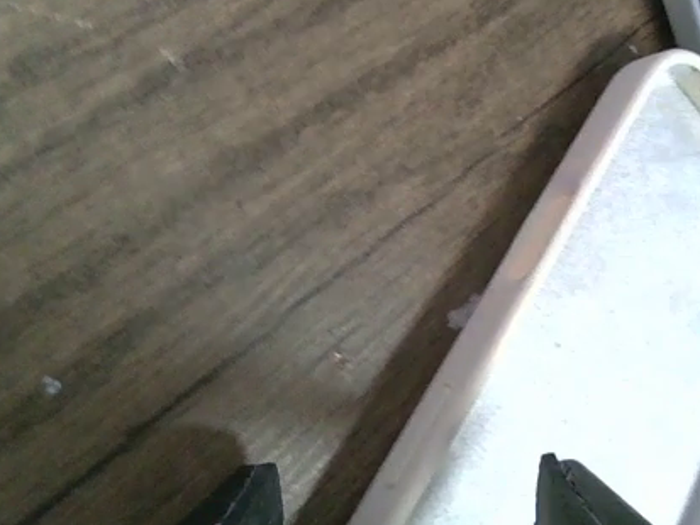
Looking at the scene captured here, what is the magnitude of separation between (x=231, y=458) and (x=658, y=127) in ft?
0.35

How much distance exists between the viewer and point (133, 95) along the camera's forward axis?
0.09 meters

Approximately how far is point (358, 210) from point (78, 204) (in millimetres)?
41

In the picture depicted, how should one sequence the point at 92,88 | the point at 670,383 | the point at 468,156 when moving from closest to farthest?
1. the point at 92,88
2. the point at 468,156
3. the point at 670,383

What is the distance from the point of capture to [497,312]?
4.40 inches

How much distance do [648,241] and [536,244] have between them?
37 millimetres

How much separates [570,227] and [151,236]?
0.07 m

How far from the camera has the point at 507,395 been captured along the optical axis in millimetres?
118

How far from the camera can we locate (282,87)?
0.339 ft

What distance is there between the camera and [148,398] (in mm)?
94

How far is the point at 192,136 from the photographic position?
0.10 metres

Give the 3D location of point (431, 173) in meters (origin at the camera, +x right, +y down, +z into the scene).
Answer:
(0.014, -0.015, 0.114)

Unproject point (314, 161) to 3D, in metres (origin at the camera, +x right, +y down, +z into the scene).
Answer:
(-0.005, -0.016, 0.105)

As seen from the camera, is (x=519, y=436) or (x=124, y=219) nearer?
(x=124, y=219)

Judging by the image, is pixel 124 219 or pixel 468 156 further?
pixel 468 156

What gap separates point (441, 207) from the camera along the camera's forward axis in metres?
0.12

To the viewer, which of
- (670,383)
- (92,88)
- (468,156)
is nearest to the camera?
(92,88)

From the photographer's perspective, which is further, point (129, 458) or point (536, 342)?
point (536, 342)

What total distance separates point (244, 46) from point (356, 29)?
0.02 metres

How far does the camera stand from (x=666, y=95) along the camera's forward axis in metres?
0.14

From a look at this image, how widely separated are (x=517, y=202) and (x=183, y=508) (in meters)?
0.08

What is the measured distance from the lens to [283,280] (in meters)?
0.10

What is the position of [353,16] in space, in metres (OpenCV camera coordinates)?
(0.001, -0.040, 0.109)
